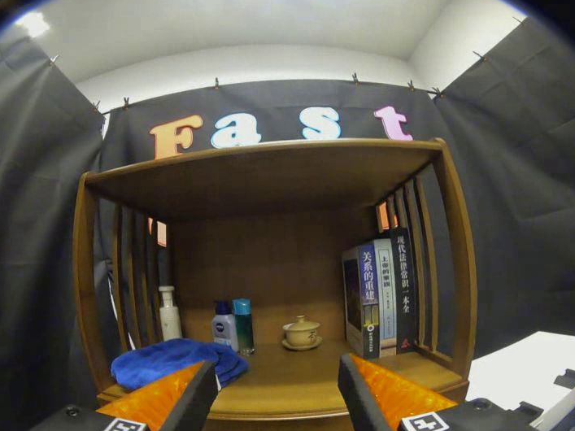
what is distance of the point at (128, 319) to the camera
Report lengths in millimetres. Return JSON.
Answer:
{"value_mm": 422}
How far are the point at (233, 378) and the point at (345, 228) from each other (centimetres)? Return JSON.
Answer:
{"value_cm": 49.3}
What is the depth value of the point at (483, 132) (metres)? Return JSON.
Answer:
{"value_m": 1.236}
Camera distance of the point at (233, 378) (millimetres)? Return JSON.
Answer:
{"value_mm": 361}
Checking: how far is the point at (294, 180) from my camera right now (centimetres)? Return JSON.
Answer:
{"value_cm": 48.4}
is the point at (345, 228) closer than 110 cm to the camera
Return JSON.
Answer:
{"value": true}
